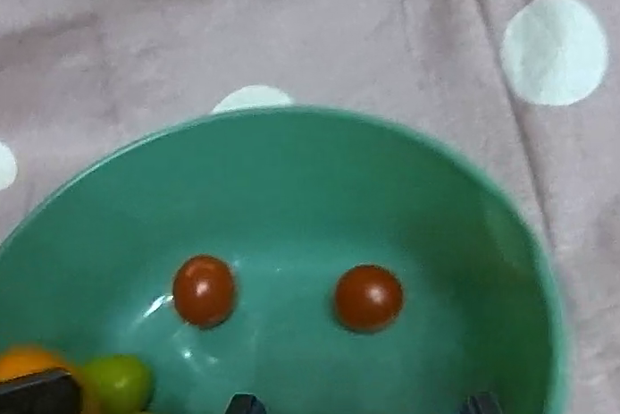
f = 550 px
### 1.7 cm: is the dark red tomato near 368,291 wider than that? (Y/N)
Y

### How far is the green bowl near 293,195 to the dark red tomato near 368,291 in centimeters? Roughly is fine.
5 cm

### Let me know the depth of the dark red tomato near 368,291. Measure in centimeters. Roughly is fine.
22 cm

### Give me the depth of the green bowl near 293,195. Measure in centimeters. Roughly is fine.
23 cm

